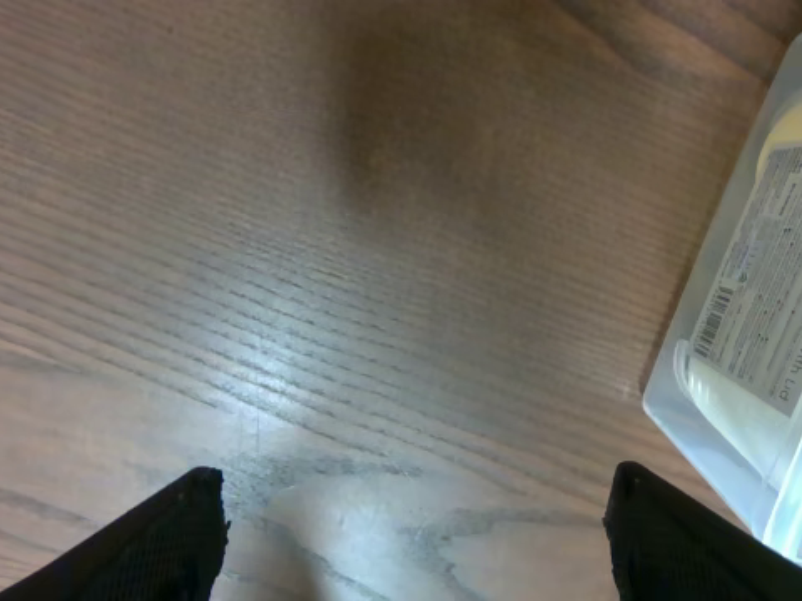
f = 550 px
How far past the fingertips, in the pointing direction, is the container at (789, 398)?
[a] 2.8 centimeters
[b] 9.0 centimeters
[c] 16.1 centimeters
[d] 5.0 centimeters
[d]
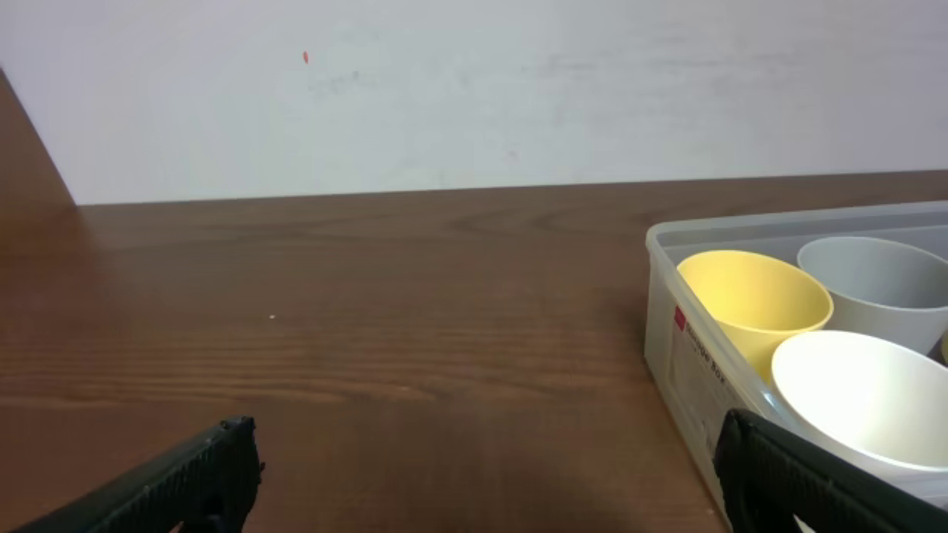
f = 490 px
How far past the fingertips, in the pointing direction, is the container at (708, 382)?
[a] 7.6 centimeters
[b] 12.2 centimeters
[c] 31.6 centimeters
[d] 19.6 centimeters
[b]
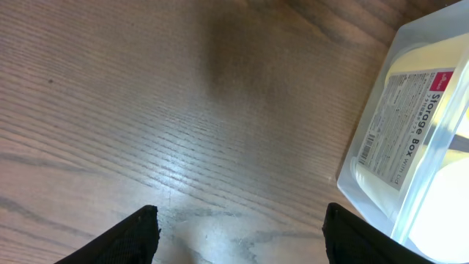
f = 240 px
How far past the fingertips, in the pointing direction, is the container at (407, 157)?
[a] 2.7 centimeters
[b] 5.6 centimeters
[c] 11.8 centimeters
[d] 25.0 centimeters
[b]
